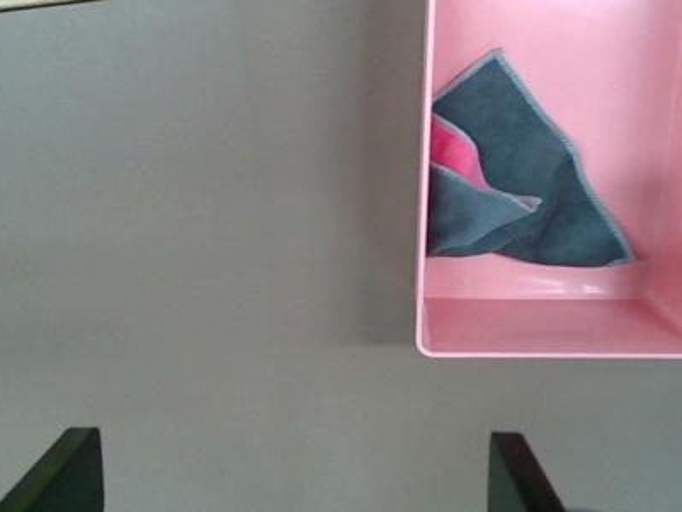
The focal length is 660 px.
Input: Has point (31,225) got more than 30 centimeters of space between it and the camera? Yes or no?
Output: Yes.
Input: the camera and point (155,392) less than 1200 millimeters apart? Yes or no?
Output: Yes.
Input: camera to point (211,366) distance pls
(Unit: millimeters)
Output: Approx. 641 millimeters.
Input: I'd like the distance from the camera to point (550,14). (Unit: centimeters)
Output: Approx. 54.3 centimeters.
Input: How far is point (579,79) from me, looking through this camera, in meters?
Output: Approx. 0.560 meters.
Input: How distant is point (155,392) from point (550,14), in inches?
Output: Approx. 19.8 inches.
